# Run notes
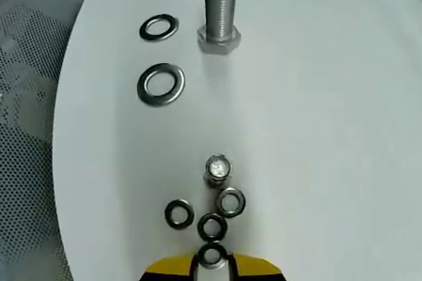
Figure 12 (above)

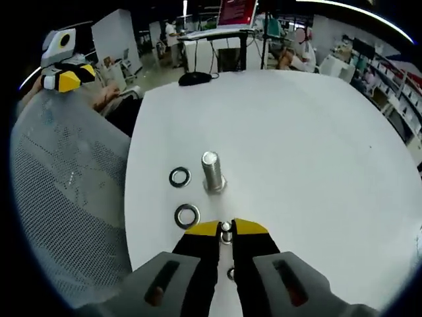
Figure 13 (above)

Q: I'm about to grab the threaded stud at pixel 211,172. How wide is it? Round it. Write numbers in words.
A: two centimetres
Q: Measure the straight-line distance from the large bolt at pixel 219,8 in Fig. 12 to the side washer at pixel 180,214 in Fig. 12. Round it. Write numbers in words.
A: fourteen centimetres
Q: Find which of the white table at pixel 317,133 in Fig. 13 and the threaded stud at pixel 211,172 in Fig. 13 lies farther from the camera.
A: the white table
